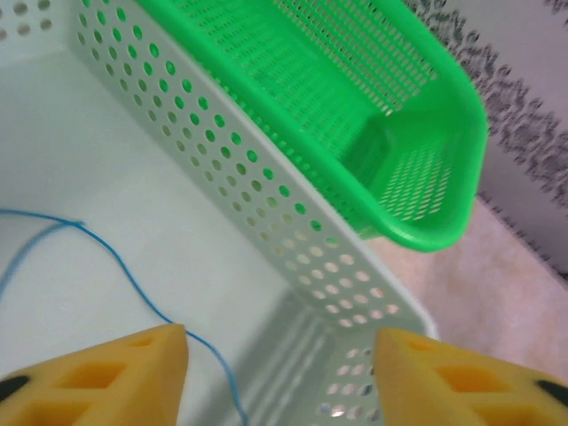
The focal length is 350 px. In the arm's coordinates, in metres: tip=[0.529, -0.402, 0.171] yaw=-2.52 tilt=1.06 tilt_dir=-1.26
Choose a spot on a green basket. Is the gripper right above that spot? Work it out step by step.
Green basket: at (348, 82)
Spot straight below the gripper: (159, 381)
Gap right in the picture: about 0.154 m
Gap up in the picture: about 0.323 m
Picture right, in the arm's axes = (cos(yaw), sin(yaw)) = (cos(-2.52), sin(-2.52)) = (-0.813, -0.582)
Picture up, in the arm's axes = (-sin(yaw), cos(yaw)) = (0.582, -0.813)
Move = gap right * picture right + gap up * picture up = 0.154 * (-0.813, -0.582) + 0.323 * (0.582, -0.813) = (0.063, -0.352) m
Goal = tip + move = (0.529, -0.402) + (0.063, -0.352) = (0.592, -0.754) m
Length of the move = sqrt(0.063^2 + (-0.352)^2) = 0.358 m
Lined up (within 0.02 m)? 0.358 >= 0.02, so no
